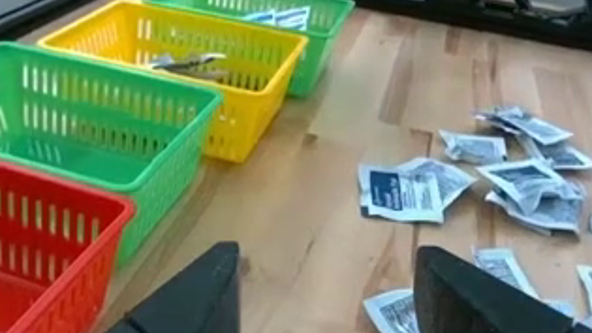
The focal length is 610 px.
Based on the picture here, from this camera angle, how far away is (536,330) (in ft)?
0.24

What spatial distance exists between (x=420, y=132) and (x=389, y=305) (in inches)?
7.88

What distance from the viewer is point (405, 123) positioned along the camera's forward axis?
476 mm

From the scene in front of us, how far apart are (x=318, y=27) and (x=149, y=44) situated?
147mm

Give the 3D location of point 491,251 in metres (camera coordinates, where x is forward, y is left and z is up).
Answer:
(0.343, -0.109, -0.047)

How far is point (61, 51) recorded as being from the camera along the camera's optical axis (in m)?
0.37

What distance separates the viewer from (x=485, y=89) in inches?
22.04

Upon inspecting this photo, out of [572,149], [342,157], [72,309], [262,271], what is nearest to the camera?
[72,309]

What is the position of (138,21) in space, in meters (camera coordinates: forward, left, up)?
(0.481, 0.126, 0.115)

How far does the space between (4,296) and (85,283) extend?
0.226 ft

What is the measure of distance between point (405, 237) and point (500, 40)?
415mm

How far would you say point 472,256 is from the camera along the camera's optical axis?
34.0 cm

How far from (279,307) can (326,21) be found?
31.2cm

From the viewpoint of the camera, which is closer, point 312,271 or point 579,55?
point 312,271

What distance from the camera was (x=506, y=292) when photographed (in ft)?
0.28

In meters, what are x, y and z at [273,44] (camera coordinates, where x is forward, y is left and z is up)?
(0.458, 0.018, 0.092)

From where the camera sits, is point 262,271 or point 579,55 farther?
point 579,55

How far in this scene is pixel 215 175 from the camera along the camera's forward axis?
14.91 inches

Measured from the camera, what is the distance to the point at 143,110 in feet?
1.21

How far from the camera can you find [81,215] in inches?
10.19

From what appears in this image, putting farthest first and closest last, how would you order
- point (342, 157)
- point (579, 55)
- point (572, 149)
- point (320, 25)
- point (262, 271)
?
point (579, 55), point (320, 25), point (572, 149), point (342, 157), point (262, 271)

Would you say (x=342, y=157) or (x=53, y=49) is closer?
(x=53, y=49)

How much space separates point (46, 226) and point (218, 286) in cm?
20.8
